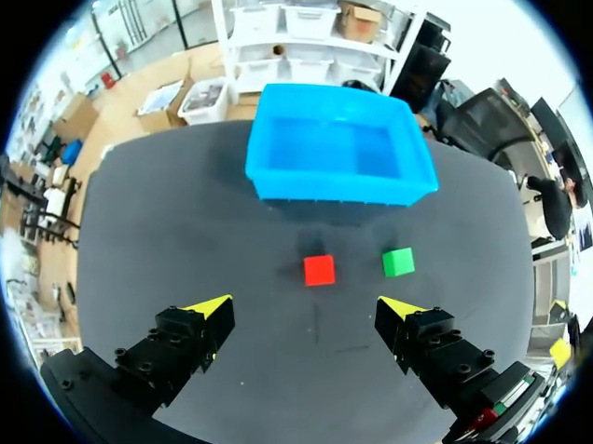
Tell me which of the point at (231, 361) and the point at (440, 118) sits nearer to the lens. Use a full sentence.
Of the two, the point at (231, 361) and the point at (440, 118), the one nearest the camera is the point at (231, 361).
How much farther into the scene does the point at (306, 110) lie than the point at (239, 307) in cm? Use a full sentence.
The distance from the camera to the point at (306, 110) exceeds that to the point at (239, 307) by 6.7 cm.
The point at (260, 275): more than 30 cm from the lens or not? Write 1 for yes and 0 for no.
0
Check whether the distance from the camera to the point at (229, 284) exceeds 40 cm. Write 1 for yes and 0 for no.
0
